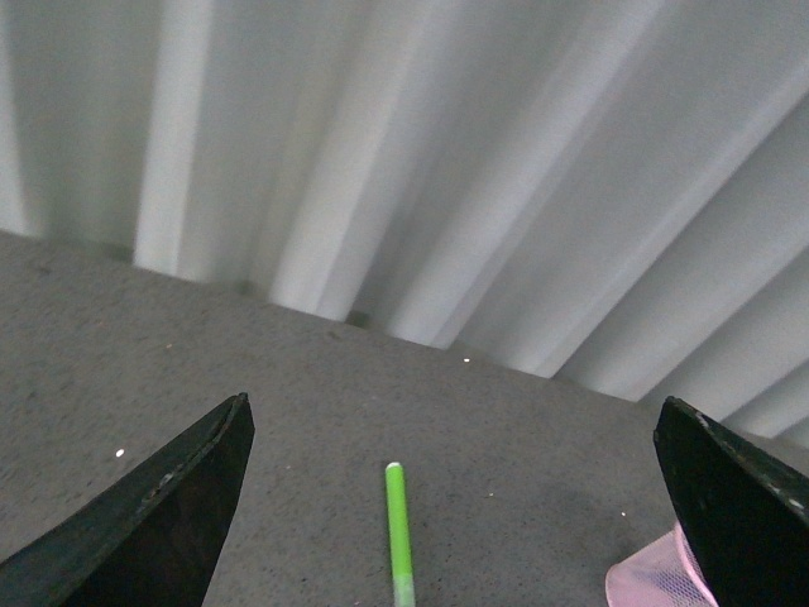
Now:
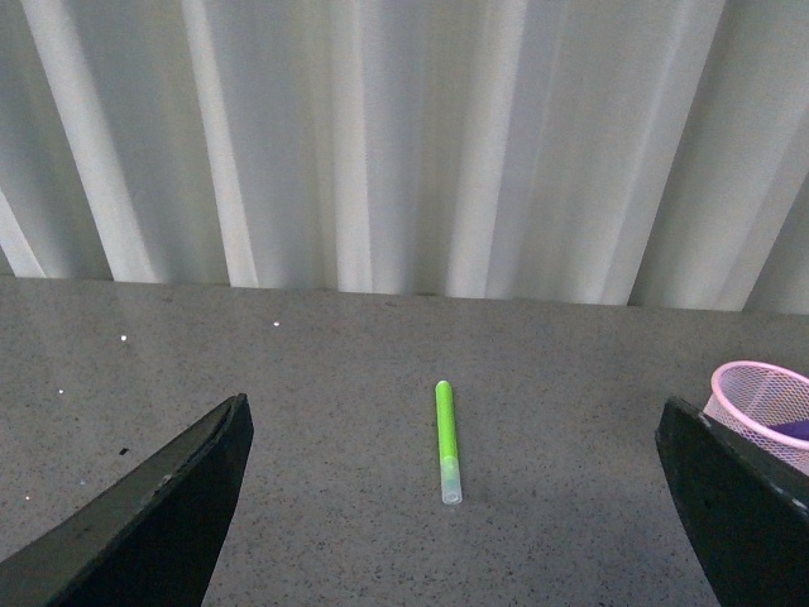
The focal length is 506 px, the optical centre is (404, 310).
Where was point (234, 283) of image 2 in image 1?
[141, 262]
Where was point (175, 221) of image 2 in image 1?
[74, 163]
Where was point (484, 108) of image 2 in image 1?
[509, 169]
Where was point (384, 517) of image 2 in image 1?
out of view
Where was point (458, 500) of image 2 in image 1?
out of view
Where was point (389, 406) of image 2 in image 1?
[336, 487]
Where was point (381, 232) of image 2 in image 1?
[347, 257]
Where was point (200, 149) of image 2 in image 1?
[142, 90]
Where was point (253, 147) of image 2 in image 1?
[223, 117]
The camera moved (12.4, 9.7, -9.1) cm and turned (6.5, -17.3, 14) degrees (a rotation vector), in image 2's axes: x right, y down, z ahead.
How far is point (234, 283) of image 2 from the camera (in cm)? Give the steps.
Same point in image 1: (141, 262)
Lens distortion: small
Corrected for the turn = (141, 262) rotated by (-6.5, 17.3, -14) degrees = (315, 362)
Shift in x = 315 - 234 = 81 px
Pixels from centre = 315 - 404 = -89 px
Depth = (focal length · move right - pixels from centre · move ahead) / shift = (506 · 12.4 - (-89) · (-9.1)) / 81 = (6274.4 - 809.9) / 81 = 5464.5 / 81 = 67.5 cm
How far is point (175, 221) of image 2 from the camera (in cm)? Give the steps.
Same point in image 1: (74, 163)
Lens distortion: small
Corrected for the turn = (74, 163) rotated by (-6.5, 17.3, -14) degrees = (249, 293)
Shift in x = 249 - 175 = 74 px
Pixels from centre = 249 - 404 = -155 px
Depth = (focal length · move right - pixels from centre · move ahead) / shift = (506 · 12.4 - (-155) · (-9.1)) / 74 = (6274.4 - 1410.5) / 74 = 4863.9 / 74 = 65.7 cm
